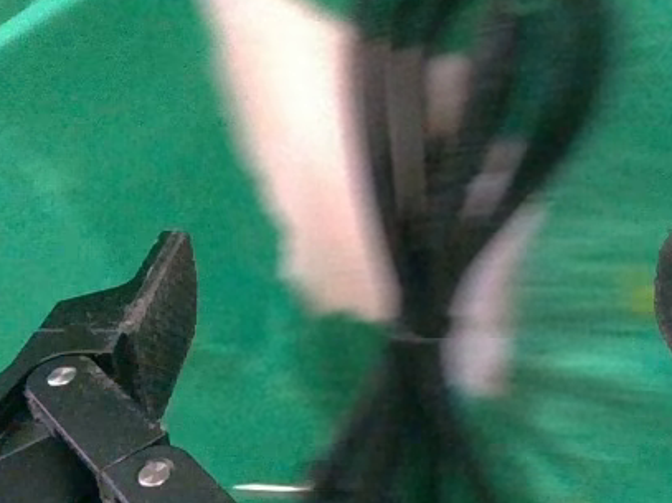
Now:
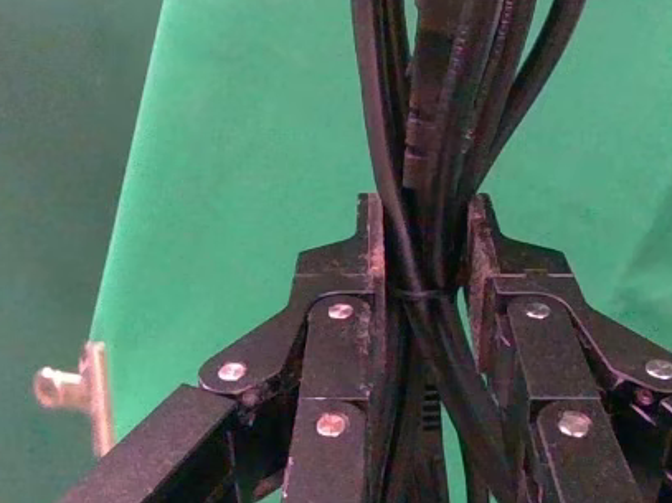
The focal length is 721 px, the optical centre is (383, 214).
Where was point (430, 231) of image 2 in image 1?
moved
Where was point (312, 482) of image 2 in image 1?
on the gripper
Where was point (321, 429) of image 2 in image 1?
on the gripper
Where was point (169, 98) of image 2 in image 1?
out of view
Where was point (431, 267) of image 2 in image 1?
moved
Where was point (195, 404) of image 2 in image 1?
on the gripper
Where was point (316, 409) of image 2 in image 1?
on the gripper
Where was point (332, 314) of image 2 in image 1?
on the gripper
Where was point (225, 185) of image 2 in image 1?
out of view
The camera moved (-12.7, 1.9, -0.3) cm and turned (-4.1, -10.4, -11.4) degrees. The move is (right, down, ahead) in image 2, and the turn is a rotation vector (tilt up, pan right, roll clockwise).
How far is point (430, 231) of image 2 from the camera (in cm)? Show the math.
Match in image 1: it moved, so can't triangulate
Estimated depth ~ 14.3 cm
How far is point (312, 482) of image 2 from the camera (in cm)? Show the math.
Match in image 1: it moves with the camera, so can't triangulate
Estimated depth ~ 8.4 cm
